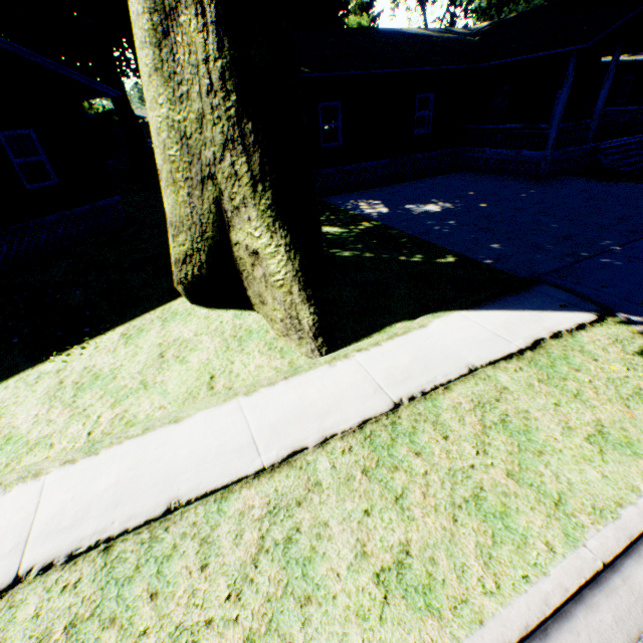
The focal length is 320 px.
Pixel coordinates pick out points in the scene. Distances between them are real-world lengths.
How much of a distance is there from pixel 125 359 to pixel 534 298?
7.36 metres

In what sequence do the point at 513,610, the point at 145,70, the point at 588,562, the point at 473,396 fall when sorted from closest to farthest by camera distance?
the point at 513,610, the point at 588,562, the point at 473,396, the point at 145,70

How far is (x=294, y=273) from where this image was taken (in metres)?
5.18

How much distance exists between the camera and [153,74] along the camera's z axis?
5098 mm

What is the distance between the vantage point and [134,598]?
261cm

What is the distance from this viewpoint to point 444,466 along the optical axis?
3326 millimetres

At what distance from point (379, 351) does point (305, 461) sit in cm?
212

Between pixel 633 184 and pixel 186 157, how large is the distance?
622 inches

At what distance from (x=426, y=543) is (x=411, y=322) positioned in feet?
11.8

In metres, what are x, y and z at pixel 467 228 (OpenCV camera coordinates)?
(4.36, -2.77, 9.59)

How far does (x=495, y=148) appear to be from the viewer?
1631 cm

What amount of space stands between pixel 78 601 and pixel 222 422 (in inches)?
74.9

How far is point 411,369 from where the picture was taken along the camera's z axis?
4590 mm

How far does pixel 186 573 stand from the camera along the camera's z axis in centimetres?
272

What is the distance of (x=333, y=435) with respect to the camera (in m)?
3.76

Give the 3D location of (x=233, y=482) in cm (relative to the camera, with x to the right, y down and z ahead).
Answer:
(-92, 169, 338)

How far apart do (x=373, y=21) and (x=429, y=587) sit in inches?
1983

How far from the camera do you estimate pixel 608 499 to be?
2.93 meters

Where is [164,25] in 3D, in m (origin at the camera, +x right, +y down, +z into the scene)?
(-2.31, -4.35, 4.73)

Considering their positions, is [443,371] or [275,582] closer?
[275,582]

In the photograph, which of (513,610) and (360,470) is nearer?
(513,610)

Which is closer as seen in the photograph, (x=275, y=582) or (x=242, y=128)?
(x=275, y=582)

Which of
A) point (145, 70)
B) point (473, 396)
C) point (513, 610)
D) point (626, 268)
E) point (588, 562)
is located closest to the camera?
point (513, 610)
